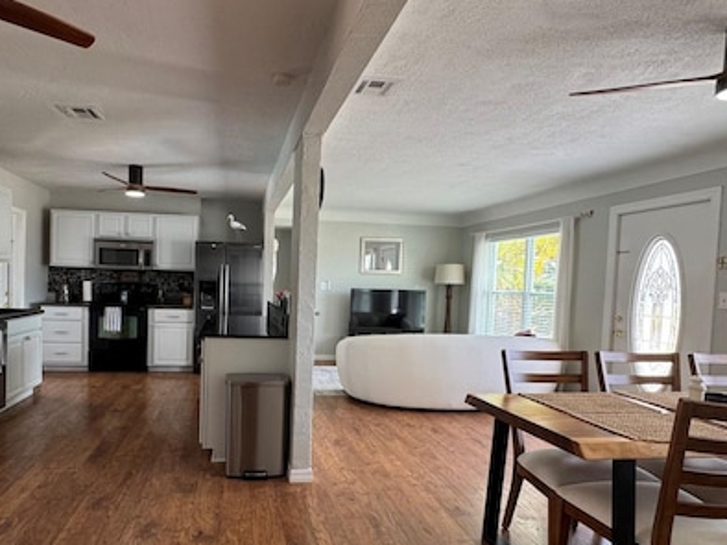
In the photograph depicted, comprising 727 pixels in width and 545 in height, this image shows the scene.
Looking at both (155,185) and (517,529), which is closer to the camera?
(517,529)

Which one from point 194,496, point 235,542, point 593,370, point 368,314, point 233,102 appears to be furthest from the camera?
point 368,314

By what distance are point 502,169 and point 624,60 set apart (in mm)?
2505

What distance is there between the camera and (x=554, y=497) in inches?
89.7

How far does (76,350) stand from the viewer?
19.4ft

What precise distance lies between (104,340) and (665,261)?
20.3 feet

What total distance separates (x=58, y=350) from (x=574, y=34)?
20.2 feet

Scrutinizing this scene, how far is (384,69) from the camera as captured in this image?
9.51 ft

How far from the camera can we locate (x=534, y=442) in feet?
14.5

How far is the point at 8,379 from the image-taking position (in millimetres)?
4015

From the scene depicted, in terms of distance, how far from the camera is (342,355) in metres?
5.41

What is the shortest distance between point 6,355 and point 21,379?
0.49m

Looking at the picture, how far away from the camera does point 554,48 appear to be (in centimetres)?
272

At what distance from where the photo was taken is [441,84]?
314 centimetres

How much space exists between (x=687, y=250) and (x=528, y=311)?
103 inches

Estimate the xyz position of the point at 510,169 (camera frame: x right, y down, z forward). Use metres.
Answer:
(1.37, -0.99, 5.40)

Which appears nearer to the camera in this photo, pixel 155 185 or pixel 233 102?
pixel 233 102

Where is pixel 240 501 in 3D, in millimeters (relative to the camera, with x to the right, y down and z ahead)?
(-715, 1317, 2755)

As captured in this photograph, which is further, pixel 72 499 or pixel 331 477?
pixel 331 477

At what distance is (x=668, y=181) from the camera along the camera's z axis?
5.09 m

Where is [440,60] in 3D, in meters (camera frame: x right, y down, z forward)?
(0.36, -1.08, 2.80)

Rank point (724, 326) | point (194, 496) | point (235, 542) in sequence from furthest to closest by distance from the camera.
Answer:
point (724, 326) > point (194, 496) > point (235, 542)

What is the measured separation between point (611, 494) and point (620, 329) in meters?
3.80
